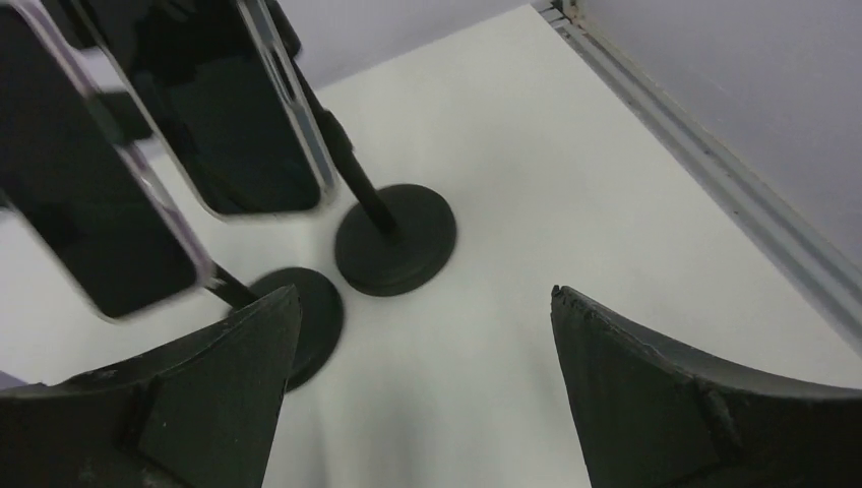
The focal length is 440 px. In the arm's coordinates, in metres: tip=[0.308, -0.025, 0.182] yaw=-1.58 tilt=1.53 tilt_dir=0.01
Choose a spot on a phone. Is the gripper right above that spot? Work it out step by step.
Phone: pixel (198, 51)
Where the gripper would land: (498, 426)
Error right in the picture ~ -0.063 m
Error up in the picture ~ 0.067 m
Picture right, in the arm's axes = (cos(yaw), sin(yaw)) = (cos(-1.58), sin(-1.58)) = (-0.009, -1.000)
Picture up, in the arm's axes = (-sin(yaw), cos(yaw)) = (1.000, -0.009)
Move = error right * picture right + error up * picture up = -0.063 * (-0.009, -1.000) + 0.067 * (1.000, -0.009) = (0.068, 0.062) m
Goal = tip + move = (0.308, -0.025) + (0.068, 0.062) = (0.376, 0.037) m
Distance to move = sqrt(0.068**2 + 0.062**2) = 0.092 m
Lined up (within 0.02 m)? 0.092 >= 0.02, so no
